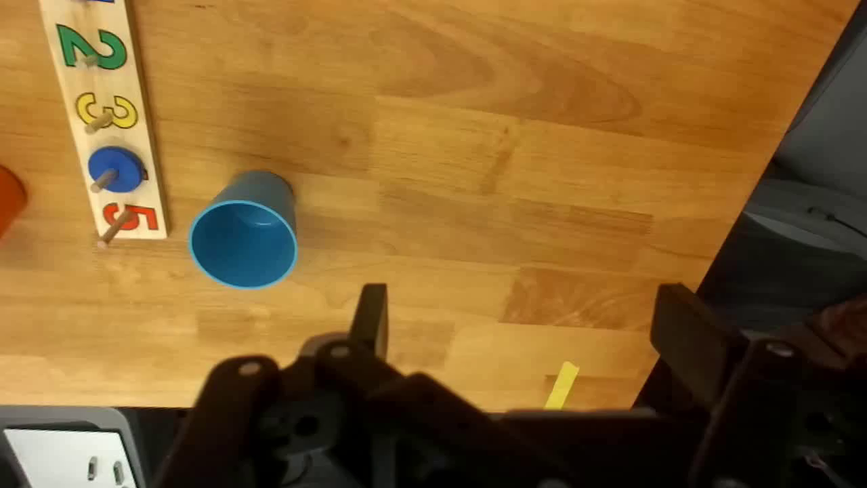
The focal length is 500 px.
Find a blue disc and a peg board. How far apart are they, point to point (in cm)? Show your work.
Blue disc: at (112, 158), depth ≈ 38.6 cm
Peg board: at (89, 29), depth ≈ 34.8 cm
Gap in the image plane ≈ 8.4 cm
Depth gap = 38.6 − 34.8 = 3.8 cm
Distance = √(gap in the image plane² + depth gap²) = √(8.4² + 3.8²) = 9.2 cm
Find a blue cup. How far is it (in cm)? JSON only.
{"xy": [242, 231], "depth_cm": 44.1}
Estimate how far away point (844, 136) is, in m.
0.905
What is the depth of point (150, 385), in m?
0.538
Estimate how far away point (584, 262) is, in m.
0.537
